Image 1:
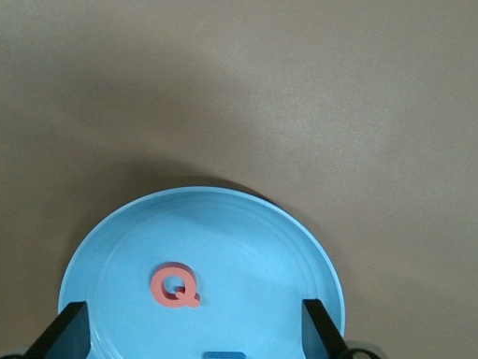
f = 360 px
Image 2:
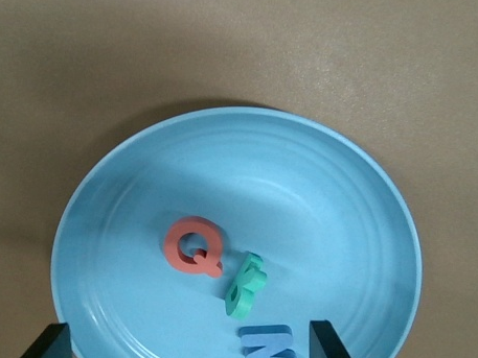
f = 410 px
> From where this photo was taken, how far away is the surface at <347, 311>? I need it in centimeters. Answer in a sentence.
The distance from the camera to the surface at <347, 311> is 24.2 cm.
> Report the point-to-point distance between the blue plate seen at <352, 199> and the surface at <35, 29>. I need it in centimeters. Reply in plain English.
Straight-line distance, the blue plate seen at <352, 199> to the surface at <35, 29>: 18.7 cm.
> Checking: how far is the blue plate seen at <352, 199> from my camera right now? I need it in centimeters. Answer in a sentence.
Along the camera's viewing axis, the blue plate seen at <352, 199> is 22.1 cm out.
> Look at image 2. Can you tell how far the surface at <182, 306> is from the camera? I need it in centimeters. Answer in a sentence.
The z-distance from the camera to the surface at <182, 306> is 23.9 cm.
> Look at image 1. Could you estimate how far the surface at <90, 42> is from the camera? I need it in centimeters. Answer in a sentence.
The camera is separated from the surface at <90, 42> by 22.9 cm.
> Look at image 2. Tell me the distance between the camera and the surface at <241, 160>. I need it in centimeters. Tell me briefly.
The surface at <241, 160> sits 21.5 cm from the camera.
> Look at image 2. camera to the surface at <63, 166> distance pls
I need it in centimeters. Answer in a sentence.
The surface at <63, 166> lies at roughly 21.8 cm from the camera.
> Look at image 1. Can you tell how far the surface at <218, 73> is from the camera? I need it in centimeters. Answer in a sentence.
From the look of it, the surface at <218, 73> is 23.8 cm from the camera.
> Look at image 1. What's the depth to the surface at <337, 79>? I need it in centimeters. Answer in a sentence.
Measured from the camera, the surface at <337, 79> is 24.2 cm away.
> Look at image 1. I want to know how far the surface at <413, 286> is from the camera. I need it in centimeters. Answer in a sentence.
Measured from the camera, the surface at <413, 286> is 27.5 cm away.
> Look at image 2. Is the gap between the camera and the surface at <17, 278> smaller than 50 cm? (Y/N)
Y.
